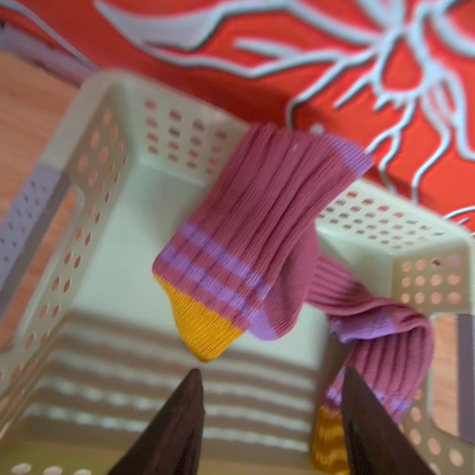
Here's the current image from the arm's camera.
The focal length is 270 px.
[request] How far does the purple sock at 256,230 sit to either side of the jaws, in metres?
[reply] 0.009 left
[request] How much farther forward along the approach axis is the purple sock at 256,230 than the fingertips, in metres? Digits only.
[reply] 0.080
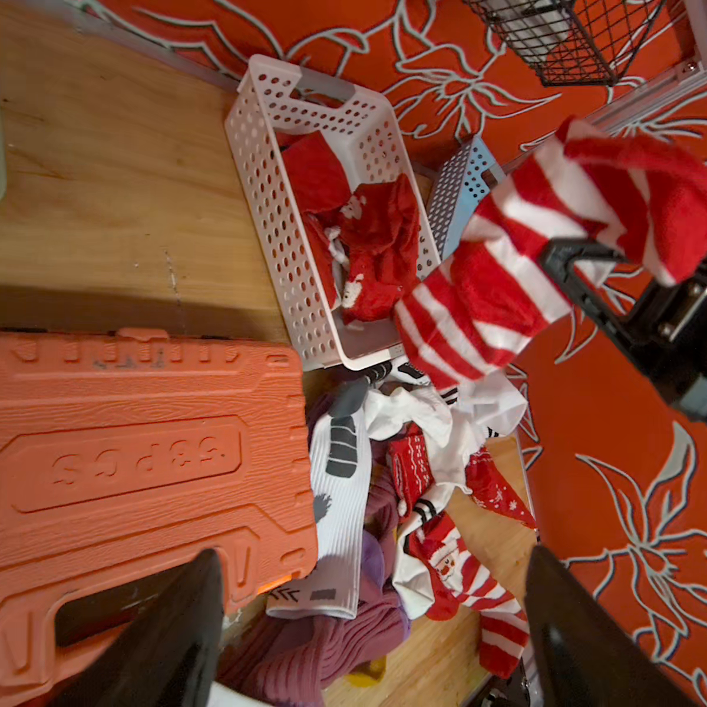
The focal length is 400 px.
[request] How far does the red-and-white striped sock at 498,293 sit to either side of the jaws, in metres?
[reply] 0.072 right
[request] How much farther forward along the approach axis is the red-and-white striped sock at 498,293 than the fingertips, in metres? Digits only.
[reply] 0.150
